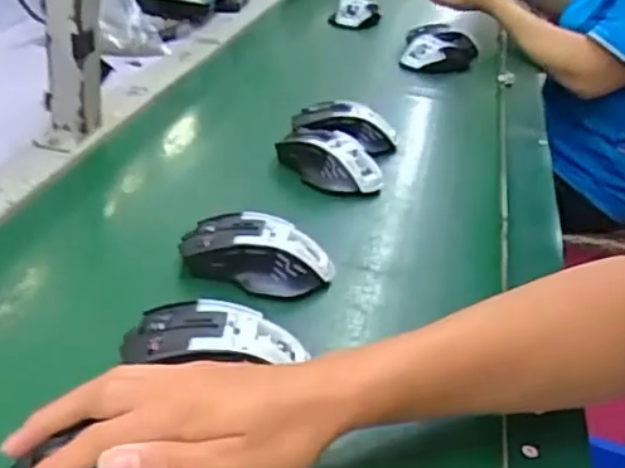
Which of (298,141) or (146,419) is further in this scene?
(298,141)

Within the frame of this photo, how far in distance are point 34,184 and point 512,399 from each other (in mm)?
446

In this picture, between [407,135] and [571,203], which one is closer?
[407,135]

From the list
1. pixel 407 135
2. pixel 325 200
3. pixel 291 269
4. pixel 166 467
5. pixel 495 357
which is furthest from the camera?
pixel 407 135

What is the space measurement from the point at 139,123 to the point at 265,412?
55.9 centimetres

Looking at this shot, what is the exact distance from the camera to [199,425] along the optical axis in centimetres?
33.0

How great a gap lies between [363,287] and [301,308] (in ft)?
0.20

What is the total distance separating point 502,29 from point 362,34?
0.783 ft

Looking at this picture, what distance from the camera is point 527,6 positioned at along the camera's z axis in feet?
4.15

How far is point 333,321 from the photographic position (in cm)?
51.7

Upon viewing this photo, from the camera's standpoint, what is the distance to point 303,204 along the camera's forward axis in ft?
2.20

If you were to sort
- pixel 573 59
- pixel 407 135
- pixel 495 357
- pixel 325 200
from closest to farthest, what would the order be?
pixel 495 357, pixel 325 200, pixel 407 135, pixel 573 59

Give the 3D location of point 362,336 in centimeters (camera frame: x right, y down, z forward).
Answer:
(3.6, 7.4, 51.6)

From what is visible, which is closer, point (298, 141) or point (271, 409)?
point (271, 409)

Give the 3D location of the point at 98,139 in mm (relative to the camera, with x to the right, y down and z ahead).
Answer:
(-220, -98, 723)

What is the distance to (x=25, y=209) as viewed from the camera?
0.57 meters

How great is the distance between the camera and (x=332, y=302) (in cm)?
53.4

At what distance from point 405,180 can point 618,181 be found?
0.56 m

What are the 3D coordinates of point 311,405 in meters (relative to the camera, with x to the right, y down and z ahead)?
(0.000, 0.083, 0.342)

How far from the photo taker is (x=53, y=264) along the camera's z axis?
57.3 cm

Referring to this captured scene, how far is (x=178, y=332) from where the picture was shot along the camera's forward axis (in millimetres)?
425

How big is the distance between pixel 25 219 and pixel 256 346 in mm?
259

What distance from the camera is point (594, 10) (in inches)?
43.37
